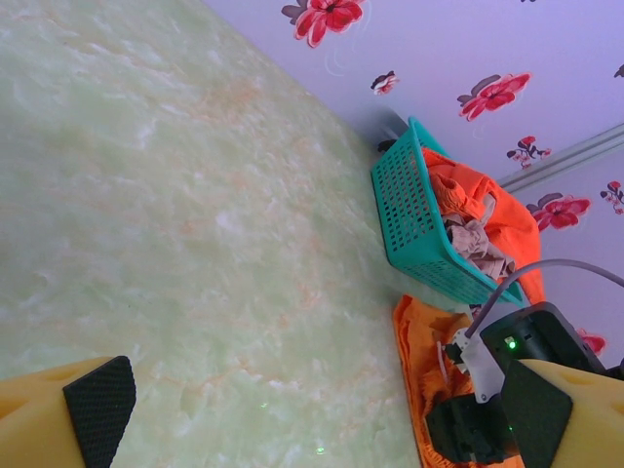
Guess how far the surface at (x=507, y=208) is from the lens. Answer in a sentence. The surface at (x=507, y=208) has a depth from the camera of 632 millimetres.
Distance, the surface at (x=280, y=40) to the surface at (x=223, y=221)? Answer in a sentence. The distance of the surface at (x=280, y=40) from the surface at (x=223, y=221) is about 316 millimetres.
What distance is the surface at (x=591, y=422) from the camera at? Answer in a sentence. In this image, the depth of the surface at (x=591, y=422) is roughly 65 millimetres.
